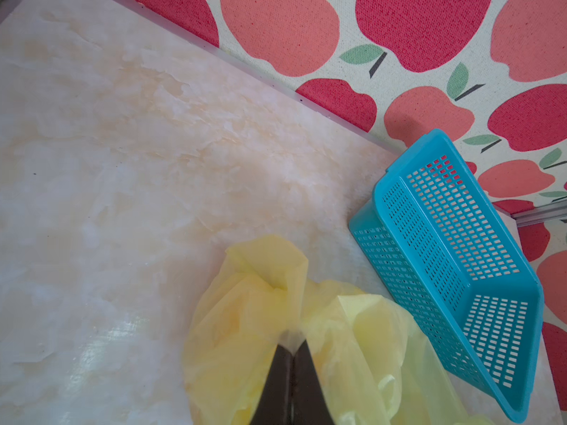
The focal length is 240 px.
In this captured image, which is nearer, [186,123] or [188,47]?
[186,123]

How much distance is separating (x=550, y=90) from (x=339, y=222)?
1.390ft

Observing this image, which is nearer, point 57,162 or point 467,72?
point 57,162

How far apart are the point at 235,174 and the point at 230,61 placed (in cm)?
20.2

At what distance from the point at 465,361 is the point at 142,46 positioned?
1.968 feet

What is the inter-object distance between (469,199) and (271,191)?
1.226ft

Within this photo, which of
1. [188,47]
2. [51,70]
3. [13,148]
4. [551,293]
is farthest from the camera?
[551,293]

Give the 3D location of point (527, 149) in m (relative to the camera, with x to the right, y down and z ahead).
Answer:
(0.540, -0.131, 0.504)

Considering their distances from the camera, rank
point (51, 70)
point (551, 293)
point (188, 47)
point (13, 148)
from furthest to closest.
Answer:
point (551, 293)
point (188, 47)
point (51, 70)
point (13, 148)

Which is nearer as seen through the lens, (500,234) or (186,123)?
(186,123)

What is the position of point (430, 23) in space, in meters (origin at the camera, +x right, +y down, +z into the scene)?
(0.214, -0.257, 0.333)

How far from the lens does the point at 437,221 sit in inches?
19.10

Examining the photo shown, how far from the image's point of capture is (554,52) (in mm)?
341

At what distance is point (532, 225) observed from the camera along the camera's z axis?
702 mm

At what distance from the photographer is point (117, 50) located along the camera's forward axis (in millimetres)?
317

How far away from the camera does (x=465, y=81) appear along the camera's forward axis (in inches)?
15.70

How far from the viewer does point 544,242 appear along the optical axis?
2.186 ft

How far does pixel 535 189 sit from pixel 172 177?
0.871 metres

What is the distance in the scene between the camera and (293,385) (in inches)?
2.62

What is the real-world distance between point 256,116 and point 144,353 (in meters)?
0.323

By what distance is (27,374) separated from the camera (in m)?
0.210

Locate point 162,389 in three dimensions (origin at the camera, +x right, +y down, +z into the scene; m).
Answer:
(-0.120, 0.164, 0.244)

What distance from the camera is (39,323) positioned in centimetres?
22.1
